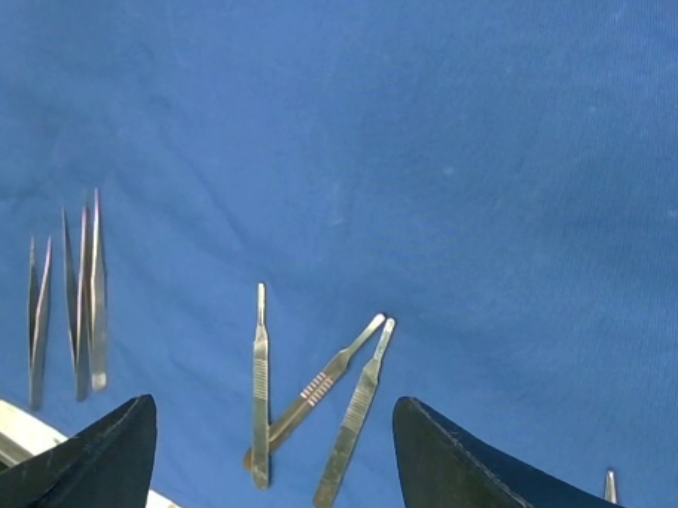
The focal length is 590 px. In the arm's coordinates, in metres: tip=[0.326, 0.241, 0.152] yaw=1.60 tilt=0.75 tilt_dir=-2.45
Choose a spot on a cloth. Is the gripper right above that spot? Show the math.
Cloth: at (497, 161)
Where the gripper would land: (428, 301)
Gap right in the picture ≈ 0.024 m
Gap up in the picture ≈ 0.060 m
Picture right, in the arm's axes = (cos(yaw), sin(yaw)) = (cos(1.60), sin(1.60)) = (-0.029, 1.000)
Picture up, in the arm's axes = (-sin(yaw), cos(yaw)) = (-1.000, -0.029)
Move = gap right × picture right + gap up × picture up = 0.024 × (-0.029, 1.000) + 0.060 × (-1.000, -0.029) = (-0.061, 0.022) m
Target = tip + move = (0.326, 0.241) + (-0.061, 0.022) = (0.265, 0.263) m
Length of the move = √((-0.061)² + 0.022²) = 0.065 m
Lined up (within 0.02 m)? 0.065 ≥ 0.02, so no
